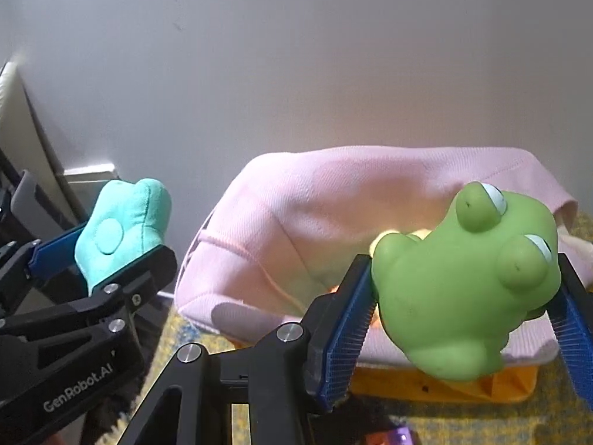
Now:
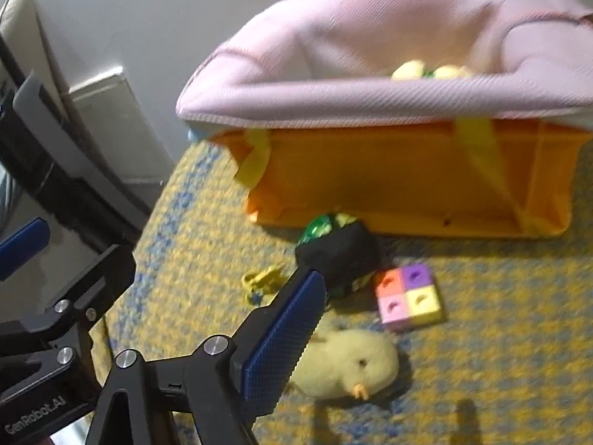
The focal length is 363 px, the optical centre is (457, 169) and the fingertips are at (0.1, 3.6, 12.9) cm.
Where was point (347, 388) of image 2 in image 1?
out of view
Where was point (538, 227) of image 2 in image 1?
[505, 393]
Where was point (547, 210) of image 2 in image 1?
[513, 378]
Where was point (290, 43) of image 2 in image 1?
[269, 224]
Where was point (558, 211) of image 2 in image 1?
[522, 380]
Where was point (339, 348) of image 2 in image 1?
out of view
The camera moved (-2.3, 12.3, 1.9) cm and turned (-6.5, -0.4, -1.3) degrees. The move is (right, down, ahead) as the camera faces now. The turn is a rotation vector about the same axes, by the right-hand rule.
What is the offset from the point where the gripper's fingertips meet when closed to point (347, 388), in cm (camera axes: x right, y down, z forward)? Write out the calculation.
Same point in image 1: out of view, so can't triangulate
Depth ~ 17.8 cm
Right of the camera ~ -6.5 cm
Down from the camera ~ 12.9 cm
From the fingertips = (right, down, depth) - fingertips = (-6.5, 12.9, 17.8) - (0.1, 3.6, 12.9) = (-6.6, 9.3, 4.9) cm
If I closed now, would that point be between the fingertips? no
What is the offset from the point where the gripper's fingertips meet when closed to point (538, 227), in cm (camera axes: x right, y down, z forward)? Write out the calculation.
Same point in image 1: (505, 393)
Lens distortion: too large to triangulate
Depth ~ 26.8 cm
Right of the camera ~ 6.1 cm
Down from the camera ~ 4.4 cm
From the fingertips = (right, down, depth) - fingertips = (6.1, 4.4, 26.8) - (0.1, 3.6, 12.9) = (6.0, 0.8, 13.9) cm
If I closed now, would that point be between the fingertips? no
